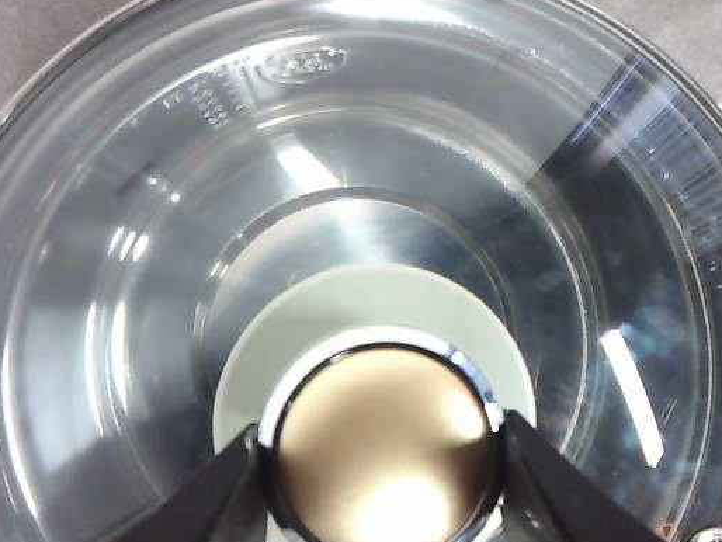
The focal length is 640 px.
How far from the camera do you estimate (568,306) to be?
257 millimetres

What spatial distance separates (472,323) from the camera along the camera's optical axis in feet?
0.458

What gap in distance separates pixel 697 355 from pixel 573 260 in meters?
0.066

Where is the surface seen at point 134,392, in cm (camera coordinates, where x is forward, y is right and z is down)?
(24.4, -8.5, 4.6)

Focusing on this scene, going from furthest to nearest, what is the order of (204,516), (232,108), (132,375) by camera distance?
(132,375)
(232,108)
(204,516)

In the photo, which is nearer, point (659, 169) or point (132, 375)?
point (659, 169)

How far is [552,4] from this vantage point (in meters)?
0.171

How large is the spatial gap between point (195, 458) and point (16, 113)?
0.148 metres

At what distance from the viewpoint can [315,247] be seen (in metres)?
0.275

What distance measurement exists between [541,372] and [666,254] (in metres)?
0.087

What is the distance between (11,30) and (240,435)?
273 mm

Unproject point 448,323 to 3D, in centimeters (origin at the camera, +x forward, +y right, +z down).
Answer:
(13.6, 1.9, 1.1)

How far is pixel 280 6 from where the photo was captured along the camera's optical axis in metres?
0.169

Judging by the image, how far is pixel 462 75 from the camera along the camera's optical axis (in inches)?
7.53

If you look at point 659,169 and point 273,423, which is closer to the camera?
point 273,423

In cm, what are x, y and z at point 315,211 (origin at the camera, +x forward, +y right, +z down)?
(26.9, -1.9, -2.5)

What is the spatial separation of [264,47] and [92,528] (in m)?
0.155

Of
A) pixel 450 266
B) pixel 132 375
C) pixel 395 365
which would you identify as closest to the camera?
pixel 395 365

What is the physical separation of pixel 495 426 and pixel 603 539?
1.24 inches

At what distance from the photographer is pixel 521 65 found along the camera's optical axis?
0.182 m

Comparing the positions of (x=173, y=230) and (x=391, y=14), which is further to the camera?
(x=173, y=230)

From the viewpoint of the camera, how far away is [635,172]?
0.188m

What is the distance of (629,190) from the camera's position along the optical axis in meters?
0.193
